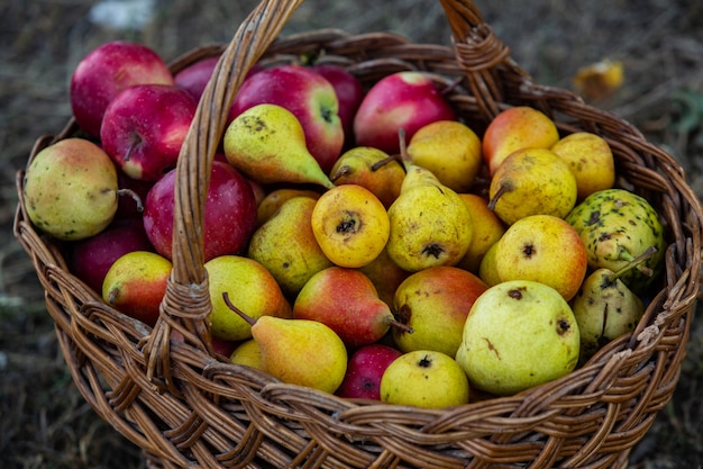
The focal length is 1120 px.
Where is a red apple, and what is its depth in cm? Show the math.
Pixel: (300, 104)
Edges: (254, 73), (343, 140)
Apparent size = √((343 − 254)² + (140 − 73)²) = 111 px
Actual size ≈ 7.6 cm
Depth = focal length × actual size ÷ apparent size = 1120 × 7.6 ÷ 111 = 76.7 cm
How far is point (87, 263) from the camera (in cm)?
71.5
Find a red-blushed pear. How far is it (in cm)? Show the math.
Pixel: (345, 305)
Edges: (303, 286), (407, 328)
Apparent size = √((407 − 303)² + (328 − 286)²) = 112 px
Actual size ≈ 6.5 cm
Depth = focal length × actual size ÷ apparent size = 1120 × 6.5 ÷ 112 = 65.0 cm
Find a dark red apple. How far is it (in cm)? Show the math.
Pixel: (217, 213)
Edges: (144, 218), (255, 207)
Apparent size = √((255 − 144)² + (218 − 207)²) = 112 px
Actual size ≈ 6.9 cm
Depth = focal length × actual size ÷ apparent size = 1120 × 6.9 ÷ 112 = 69.0 cm
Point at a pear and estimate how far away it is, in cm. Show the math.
Pixel: (427, 221)
Edges: (403, 133), (435, 264)
Apparent size = √((435 − 403)² + (264 − 133)²) = 135 px
Actual size ≈ 8.1 cm
Depth = focal length × actual size ÷ apparent size = 1120 × 8.1 ÷ 135 = 67.2 cm
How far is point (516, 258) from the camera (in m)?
0.654
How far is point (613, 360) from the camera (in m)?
0.585
